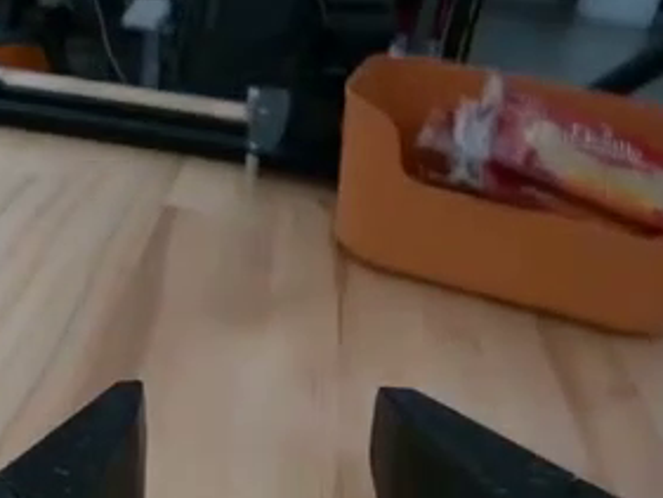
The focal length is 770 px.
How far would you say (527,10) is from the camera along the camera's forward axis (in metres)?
5.457

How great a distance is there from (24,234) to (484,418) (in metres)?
0.332

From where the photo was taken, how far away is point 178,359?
1.404 feet

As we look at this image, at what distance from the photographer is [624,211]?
0.530 meters

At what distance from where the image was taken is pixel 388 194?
1.751 ft

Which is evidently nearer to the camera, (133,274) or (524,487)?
(524,487)

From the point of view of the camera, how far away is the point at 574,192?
1.737 feet

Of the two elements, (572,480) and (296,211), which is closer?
(572,480)

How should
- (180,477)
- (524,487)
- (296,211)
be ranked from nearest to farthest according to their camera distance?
(524,487) < (180,477) < (296,211)

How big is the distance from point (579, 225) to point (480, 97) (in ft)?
0.562

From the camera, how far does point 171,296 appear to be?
48.7 cm

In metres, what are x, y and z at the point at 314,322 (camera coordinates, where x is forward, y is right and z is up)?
(0.495, -0.012, -0.047)

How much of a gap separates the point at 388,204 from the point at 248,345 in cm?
14.8

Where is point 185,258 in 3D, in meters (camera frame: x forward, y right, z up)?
(0.537, -0.105, -0.007)

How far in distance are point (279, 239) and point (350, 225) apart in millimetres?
62

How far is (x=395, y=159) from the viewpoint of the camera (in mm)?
521

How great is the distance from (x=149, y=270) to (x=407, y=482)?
1.451 ft

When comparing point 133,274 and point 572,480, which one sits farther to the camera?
point 133,274

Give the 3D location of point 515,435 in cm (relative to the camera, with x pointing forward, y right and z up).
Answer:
(42.9, 9.7, -10.1)

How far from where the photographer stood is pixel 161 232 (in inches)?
22.18

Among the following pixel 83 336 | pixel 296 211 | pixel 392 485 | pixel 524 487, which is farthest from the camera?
pixel 296 211

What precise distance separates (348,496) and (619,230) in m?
0.278

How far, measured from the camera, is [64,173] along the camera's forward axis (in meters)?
0.629
